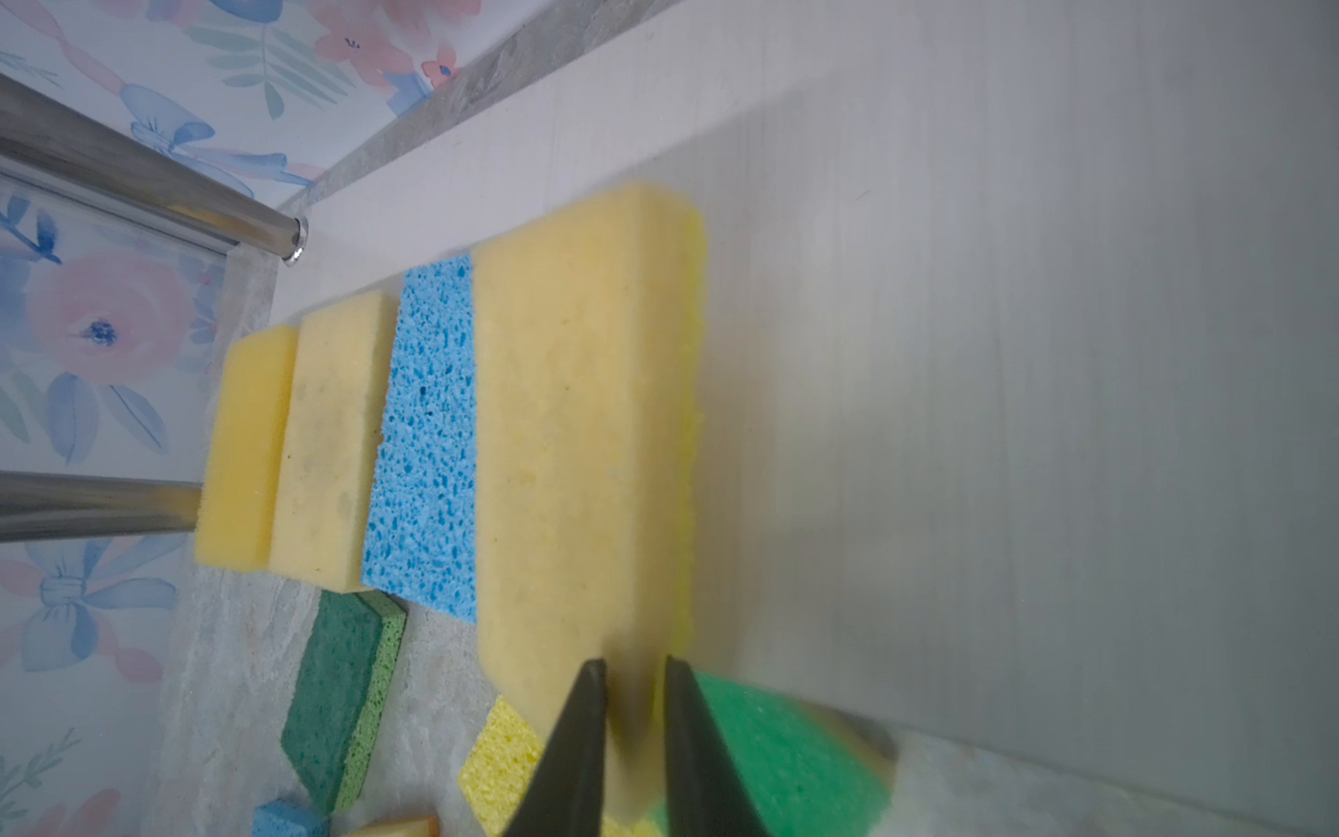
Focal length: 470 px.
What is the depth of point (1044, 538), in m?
0.091
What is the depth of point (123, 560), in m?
0.512
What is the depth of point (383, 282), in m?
0.238
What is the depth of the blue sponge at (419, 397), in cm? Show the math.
Physical size ~ 12.2 cm
Edge pixels: (418, 602), (420, 267)
Apparent size = sqrt((420 - 418)**2 + (602 - 267)**2) = 335 px
Depth = focal length * physical size / apparent size = 470 * 12.2 / 335 = 17.1 cm
